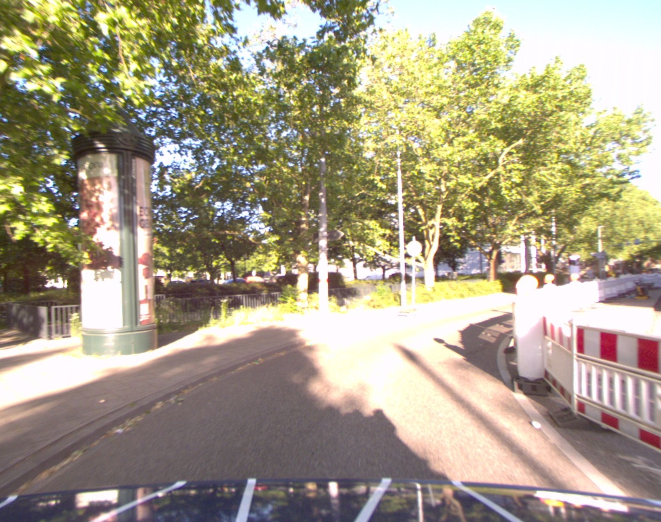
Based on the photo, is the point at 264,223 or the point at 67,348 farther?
the point at 264,223

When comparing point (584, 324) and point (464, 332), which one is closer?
point (464, 332)

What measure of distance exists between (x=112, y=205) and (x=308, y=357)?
5078 millimetres

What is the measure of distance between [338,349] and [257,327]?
12.3ft

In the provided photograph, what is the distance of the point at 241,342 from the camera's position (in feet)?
31.6

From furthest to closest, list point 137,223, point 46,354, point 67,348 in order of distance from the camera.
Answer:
1. point 67,348
2. point 46,354
3. point 137,223

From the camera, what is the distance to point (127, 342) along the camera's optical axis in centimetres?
705

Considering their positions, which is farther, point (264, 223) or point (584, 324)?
point (584, 324)

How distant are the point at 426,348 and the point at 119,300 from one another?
704cm

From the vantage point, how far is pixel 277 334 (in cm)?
1114

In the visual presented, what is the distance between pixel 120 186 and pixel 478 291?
25.8 metres

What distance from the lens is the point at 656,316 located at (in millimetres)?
17945

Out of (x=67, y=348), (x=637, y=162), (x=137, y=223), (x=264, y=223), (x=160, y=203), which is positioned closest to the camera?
(x=137, y=223)

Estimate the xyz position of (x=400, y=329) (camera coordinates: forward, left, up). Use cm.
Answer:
(1359, -210, -226)

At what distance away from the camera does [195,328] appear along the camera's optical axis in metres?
12.2

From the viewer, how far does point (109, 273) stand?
22.8 feet

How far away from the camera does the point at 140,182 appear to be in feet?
24.9

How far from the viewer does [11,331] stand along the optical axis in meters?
10.9

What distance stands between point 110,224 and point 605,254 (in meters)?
96.2

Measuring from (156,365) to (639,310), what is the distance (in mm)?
19666

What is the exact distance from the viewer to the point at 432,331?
516 inches

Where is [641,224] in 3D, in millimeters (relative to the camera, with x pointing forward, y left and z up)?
(75316, -47949, 5518)

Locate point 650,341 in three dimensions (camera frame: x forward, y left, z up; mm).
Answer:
(11831, -7811, -2087)
